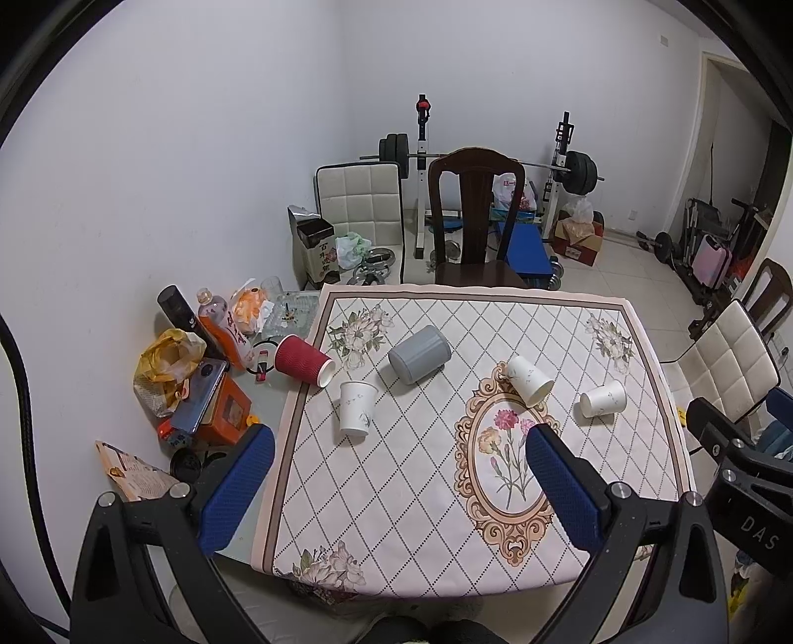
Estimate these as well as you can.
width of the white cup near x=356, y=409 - 6.1 cm.
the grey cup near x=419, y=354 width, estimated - 11.8 cm.
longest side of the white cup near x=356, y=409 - 9.7 cm.
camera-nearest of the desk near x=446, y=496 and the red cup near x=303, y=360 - The desk.
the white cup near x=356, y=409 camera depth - 51.8 cm.
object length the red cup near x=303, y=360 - 13.0 cm.
